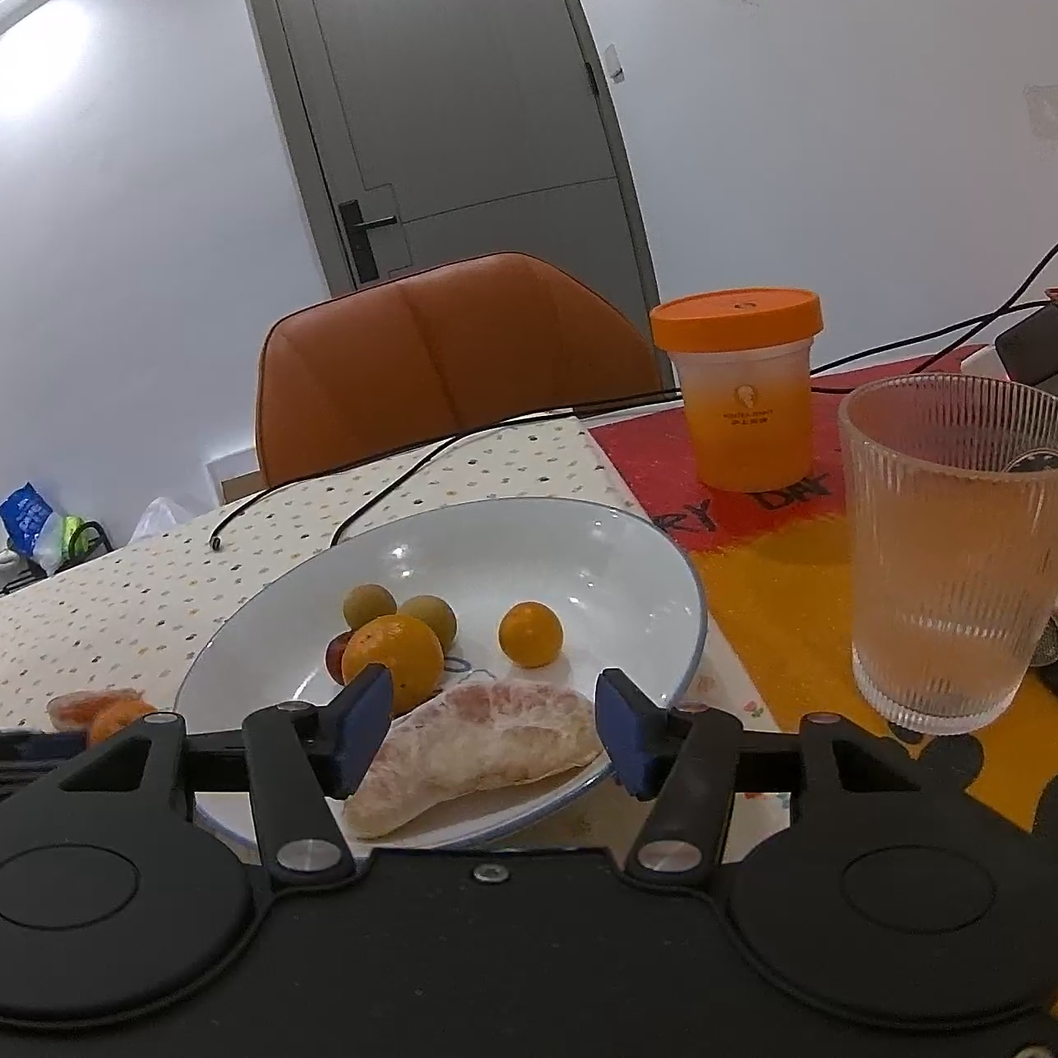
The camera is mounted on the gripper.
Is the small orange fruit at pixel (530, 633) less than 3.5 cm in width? Yes
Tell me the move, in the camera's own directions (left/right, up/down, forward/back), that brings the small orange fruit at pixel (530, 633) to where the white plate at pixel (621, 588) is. Right: 3.8 cm; up: 1.6 cm; forward: 1.3 cm
